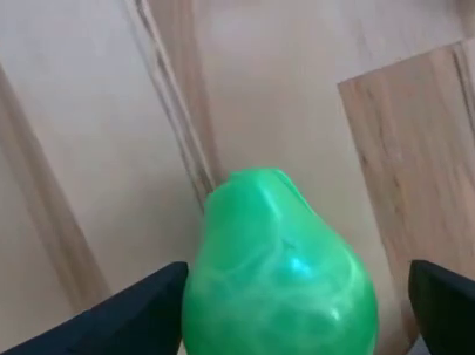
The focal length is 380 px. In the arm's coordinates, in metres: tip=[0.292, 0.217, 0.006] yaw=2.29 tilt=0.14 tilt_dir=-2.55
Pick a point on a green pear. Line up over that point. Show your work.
Green pear: at (278, 306)
Where the gripper would land: (300, 277)
Error right in the picture ≈ -0.009 m
Error up in the picture ≈ 0.005 m, ignoring height (the point only appears below the landing spot because of the viewpoint)
Picture right, in the arm's axes = (cos(yaw), sin(yaw)) = (cos(2.29), sin(2.29)) = (-0.659, 0.752)
Picture up, in the arm's axes = (-sin(yaw), cos(yaw)) = (-0.752, -0.659)
Move = error right × picture right + error up × picture up = -0.009 × (-0.659, 0.752) + 0.005 × (-0.752, -0.659) = (0.002, -0.010) m
Target = tip + move = (0.292, 0.217) + (0.002, -0.010) = (0.294, 0.207) m
Distance to move = √(0.002² + (-0.010)²) = 0.010 m
Lined up before moving (within 0.02 m)? 0.010 < 0.02, so yes
